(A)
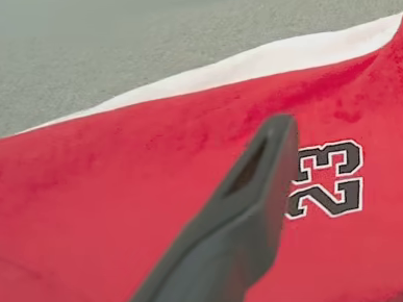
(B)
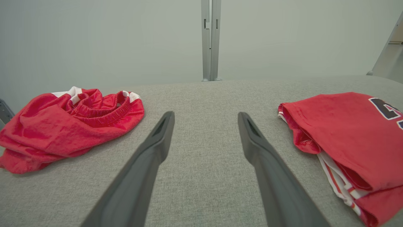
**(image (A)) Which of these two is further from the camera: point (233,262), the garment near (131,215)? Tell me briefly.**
The more distant is the garment near (131,215).

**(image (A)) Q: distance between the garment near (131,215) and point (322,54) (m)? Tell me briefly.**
Roughly 0.113 meters in a straight line.

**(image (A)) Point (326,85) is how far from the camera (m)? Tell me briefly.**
Maybe 0.235 meters.

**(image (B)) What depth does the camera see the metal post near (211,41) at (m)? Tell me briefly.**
The camera is 0.680 meters from the metal post near (211,41).

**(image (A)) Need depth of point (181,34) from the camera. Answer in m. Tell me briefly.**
Approximately 0.377 meters.

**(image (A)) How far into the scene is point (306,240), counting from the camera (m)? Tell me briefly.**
It's roughly 0.194 meters from the lens.

